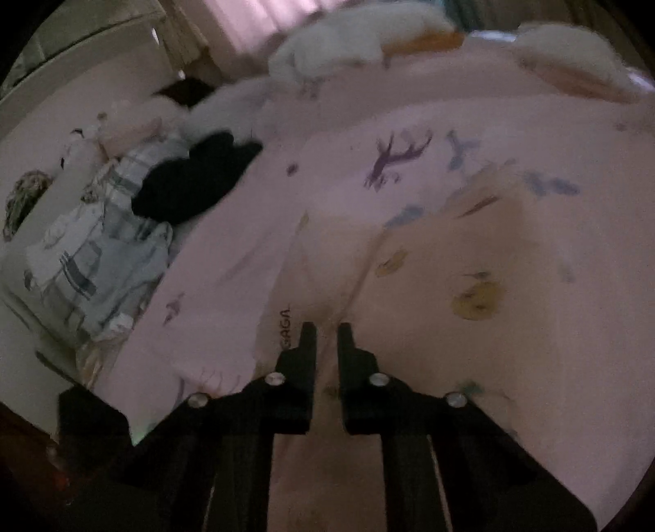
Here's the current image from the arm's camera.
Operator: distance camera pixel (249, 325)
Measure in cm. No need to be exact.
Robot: 20
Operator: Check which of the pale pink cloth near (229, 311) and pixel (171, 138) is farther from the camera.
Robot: pixel (171, 138)
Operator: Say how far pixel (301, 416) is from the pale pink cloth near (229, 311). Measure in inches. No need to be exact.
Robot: 7
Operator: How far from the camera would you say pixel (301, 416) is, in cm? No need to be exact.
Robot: 7
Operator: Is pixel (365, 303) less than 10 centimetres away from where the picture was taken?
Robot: No.
